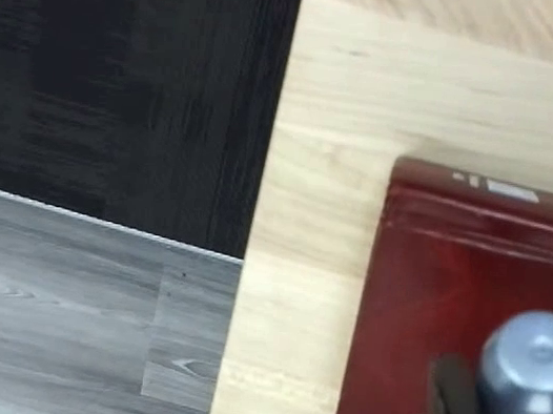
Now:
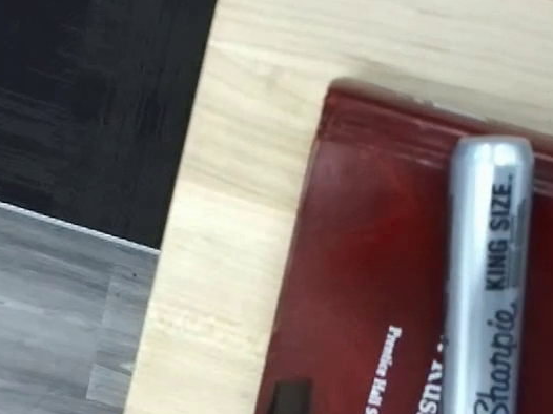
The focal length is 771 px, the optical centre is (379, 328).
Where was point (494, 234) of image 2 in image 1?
moved
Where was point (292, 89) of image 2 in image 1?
[354, 166]
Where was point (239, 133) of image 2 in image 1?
[304, 206]
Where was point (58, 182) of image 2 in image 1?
[109, 186]
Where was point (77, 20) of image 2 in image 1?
[123, 28]
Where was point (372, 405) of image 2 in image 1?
out of view
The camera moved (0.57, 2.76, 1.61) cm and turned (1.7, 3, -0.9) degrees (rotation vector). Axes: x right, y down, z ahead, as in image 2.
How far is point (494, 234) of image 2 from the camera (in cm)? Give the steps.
In image 1: it moved, so can't triangulate
Estimated depth: about 19.6 cm
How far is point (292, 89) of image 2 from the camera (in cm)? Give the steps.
In image 1: (354, 166)
Lens distortion: small
Without the rotation = (354, 166) rotated by (-1.7, -3, 0.9) degrees = (316, 189)
Parallax in y = 189 - 89 = 100 px
Pixels from centre = 189 - 328 = -139 px
Depth = (focal length * move down - pixels from centre * move ahead) / parallax = (771 * 2.76 - (-139) * 1.61) / 100 = (2127.96 - (-223.79)) / 100 = 2351.75 / 100 = 23.5 cm
